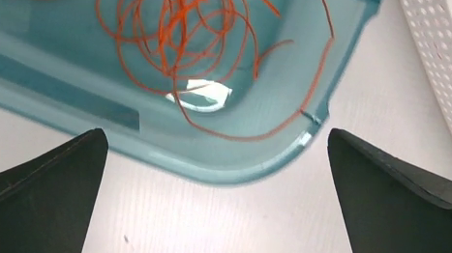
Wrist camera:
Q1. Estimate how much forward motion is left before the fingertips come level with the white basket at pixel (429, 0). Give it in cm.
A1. approx. 18.8 centimeters

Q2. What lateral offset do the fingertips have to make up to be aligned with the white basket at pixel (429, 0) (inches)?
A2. right by 7.2 inches

